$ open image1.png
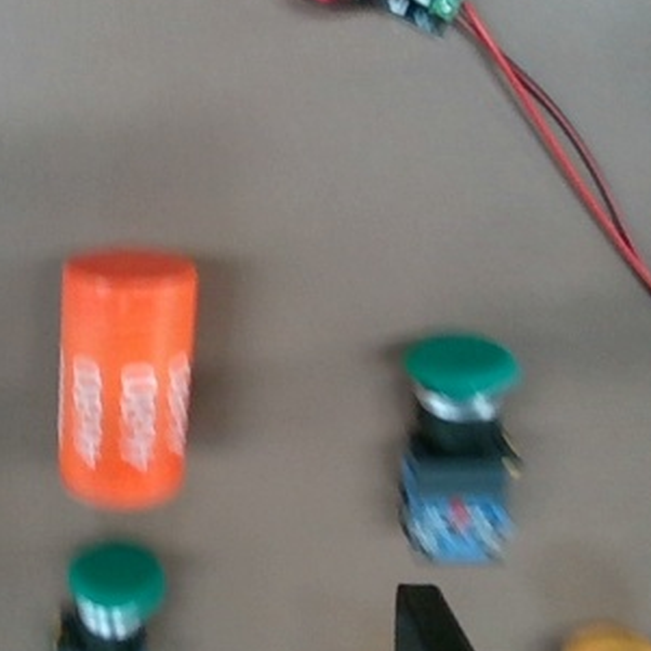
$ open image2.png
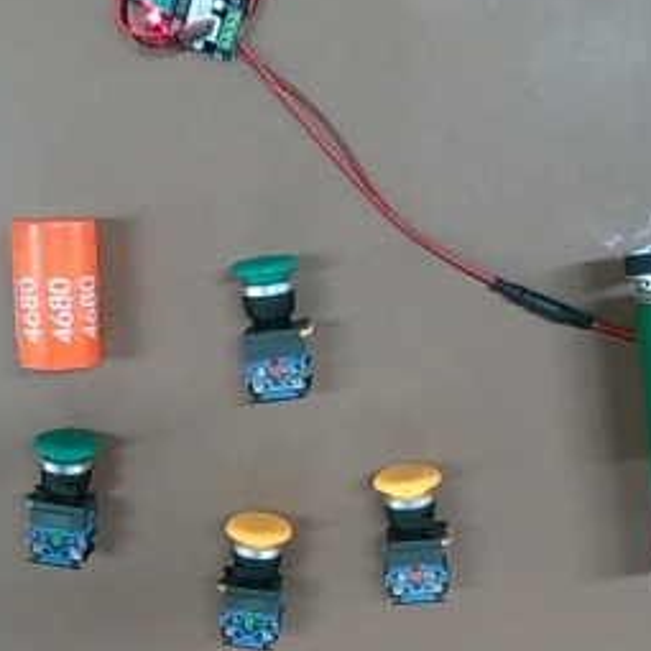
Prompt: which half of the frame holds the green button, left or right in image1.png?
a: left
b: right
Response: b

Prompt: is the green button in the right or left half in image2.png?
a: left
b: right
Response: a

